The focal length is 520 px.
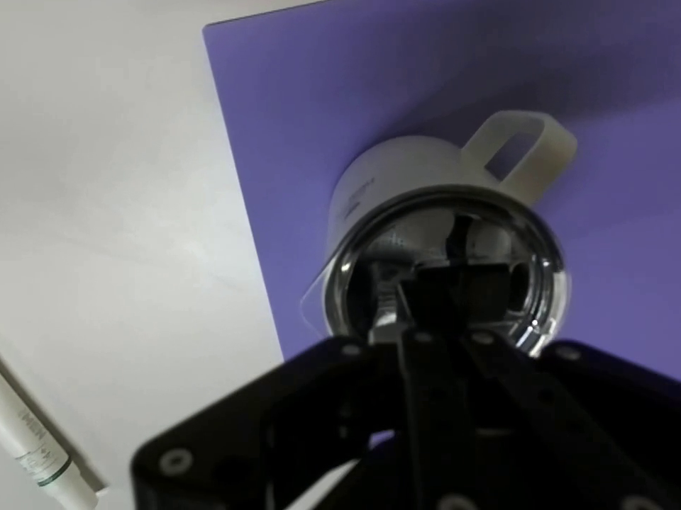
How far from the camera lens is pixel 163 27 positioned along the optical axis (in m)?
0.242

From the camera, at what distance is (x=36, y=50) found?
246 millimetres

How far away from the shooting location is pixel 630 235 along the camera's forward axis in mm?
280

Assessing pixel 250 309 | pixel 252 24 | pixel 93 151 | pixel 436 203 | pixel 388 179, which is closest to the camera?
pixel 436 203

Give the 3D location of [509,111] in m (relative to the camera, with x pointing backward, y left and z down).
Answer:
(-0.249, -0.080, -0.068)

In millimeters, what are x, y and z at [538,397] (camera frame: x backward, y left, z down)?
(-98, -37, 27)

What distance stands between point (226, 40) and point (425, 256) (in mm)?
142

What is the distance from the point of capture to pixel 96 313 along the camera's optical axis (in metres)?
0.300

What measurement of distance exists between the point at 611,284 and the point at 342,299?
18.2 cm

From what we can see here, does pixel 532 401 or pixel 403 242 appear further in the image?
pixel 403 242

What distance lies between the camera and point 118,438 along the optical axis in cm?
33.5

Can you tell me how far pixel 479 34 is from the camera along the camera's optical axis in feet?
0.795

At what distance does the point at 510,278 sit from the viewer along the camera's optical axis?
189 mm

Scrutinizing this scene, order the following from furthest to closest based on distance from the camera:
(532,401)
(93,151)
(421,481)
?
(93,151), (532,401), (421,481)

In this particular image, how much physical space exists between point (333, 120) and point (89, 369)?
0.690ft

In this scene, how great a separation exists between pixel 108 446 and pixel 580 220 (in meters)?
0.320

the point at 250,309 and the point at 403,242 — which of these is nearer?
the point at 403,242

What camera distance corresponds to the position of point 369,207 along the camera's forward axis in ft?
0.581

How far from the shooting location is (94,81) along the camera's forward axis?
0.823ft

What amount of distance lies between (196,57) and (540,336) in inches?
7.72

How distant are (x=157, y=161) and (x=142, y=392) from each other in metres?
0.147

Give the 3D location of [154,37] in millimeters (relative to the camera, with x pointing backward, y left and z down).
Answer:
(-243, 88, -102)

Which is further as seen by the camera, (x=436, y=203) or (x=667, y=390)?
(x=436, y=203)
